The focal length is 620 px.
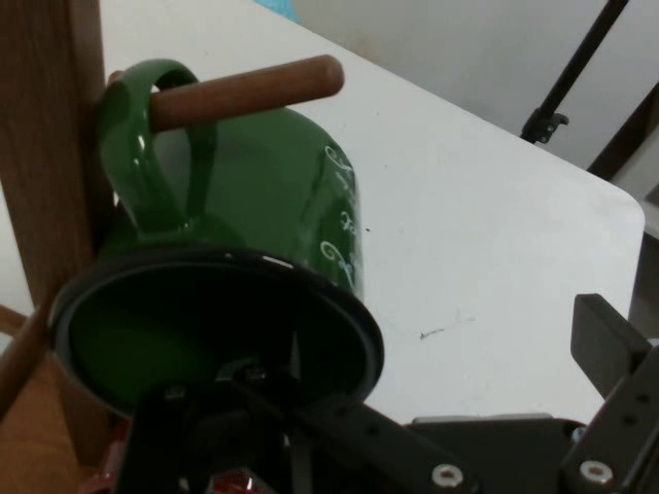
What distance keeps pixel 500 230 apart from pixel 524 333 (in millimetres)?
100

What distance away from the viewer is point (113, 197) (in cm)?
18.2

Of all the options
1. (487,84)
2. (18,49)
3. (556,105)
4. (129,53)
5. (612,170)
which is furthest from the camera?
(612,170)

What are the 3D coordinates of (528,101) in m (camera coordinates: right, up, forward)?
(0.353, 0.258, 1.116)

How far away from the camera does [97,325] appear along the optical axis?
0.179 m

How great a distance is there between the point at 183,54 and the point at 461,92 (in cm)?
69.7

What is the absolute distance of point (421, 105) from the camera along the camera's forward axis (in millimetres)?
612

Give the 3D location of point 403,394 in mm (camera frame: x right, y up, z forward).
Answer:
(49, -99, 417)

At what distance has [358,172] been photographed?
534mm

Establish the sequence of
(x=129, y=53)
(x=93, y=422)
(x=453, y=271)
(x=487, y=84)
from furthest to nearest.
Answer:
(x=487, y=84), (x=129, y=53), (x=453, y=271), (x=93, y=422)

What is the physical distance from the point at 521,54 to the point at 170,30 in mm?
672

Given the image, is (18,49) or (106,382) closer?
(18,49)

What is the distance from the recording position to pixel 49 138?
0.152 m

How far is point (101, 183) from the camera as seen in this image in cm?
17.2

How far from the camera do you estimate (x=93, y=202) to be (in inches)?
6.77

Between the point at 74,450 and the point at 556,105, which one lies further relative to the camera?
the point at 556,105

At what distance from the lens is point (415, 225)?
1.679ft

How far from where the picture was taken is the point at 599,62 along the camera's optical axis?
39.51 inches

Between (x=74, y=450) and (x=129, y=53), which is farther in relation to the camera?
(x=129, y=53)

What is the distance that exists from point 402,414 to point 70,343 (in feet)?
0.902

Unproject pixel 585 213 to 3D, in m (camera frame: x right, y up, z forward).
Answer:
(0.233, 0.030, 0.572)

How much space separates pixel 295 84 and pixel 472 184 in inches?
17.23

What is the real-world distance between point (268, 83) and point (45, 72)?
0.159 feet
